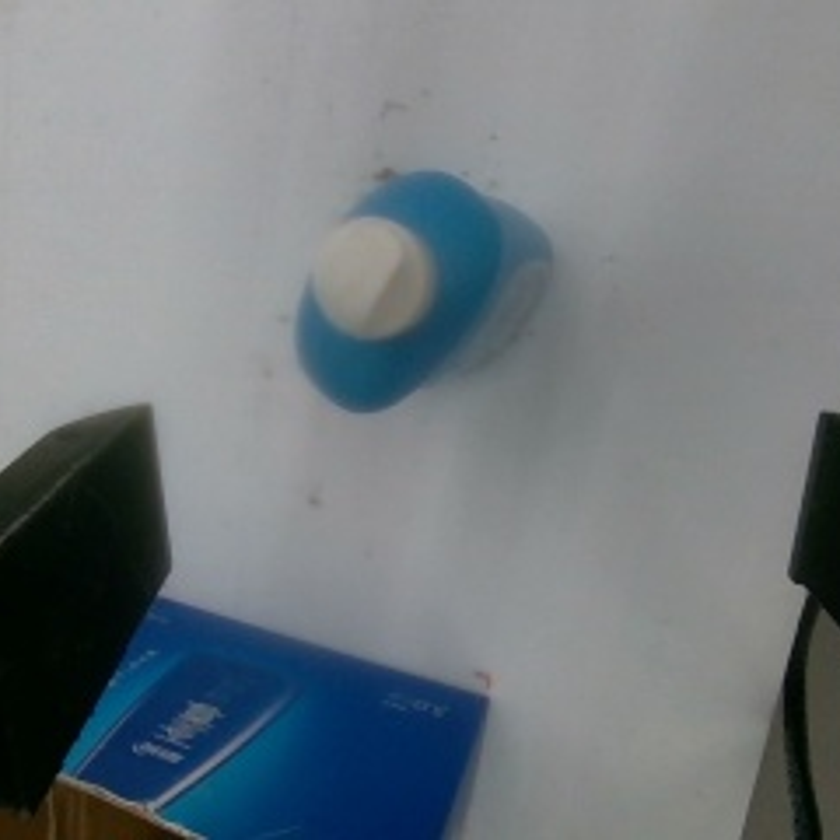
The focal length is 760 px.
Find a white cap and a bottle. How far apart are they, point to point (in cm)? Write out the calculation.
White cap: at (372, 267), depth ~ 20.0 cm
Bottle: at (432, 274), depth ~ 20.8 cm
Difference in the image plane ~ 1.6 cm
Depth difference = 20.8 - 20.0 = 0.8 cm
Distance = sqrt(difference in the image plane**2 + depth difference**2) = sqrt(1.6**2 + 0.8**2) = 1.8 cm
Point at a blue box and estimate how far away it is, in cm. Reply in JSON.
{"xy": [260, 736], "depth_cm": 35.5}
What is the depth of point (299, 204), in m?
0.41
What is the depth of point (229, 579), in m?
0.46
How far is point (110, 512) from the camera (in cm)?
8.9
